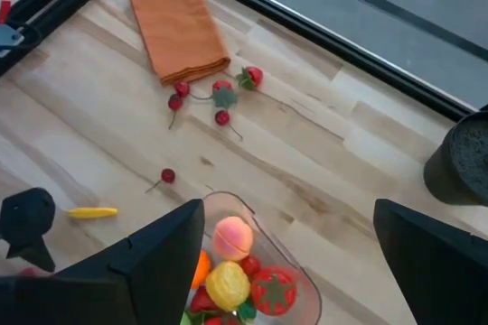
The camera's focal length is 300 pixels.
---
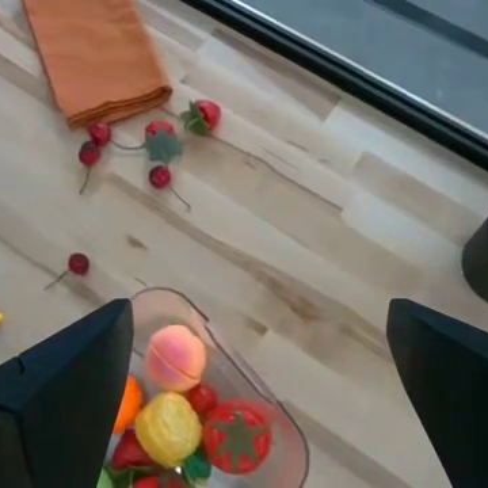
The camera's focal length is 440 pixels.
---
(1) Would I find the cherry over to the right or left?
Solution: left
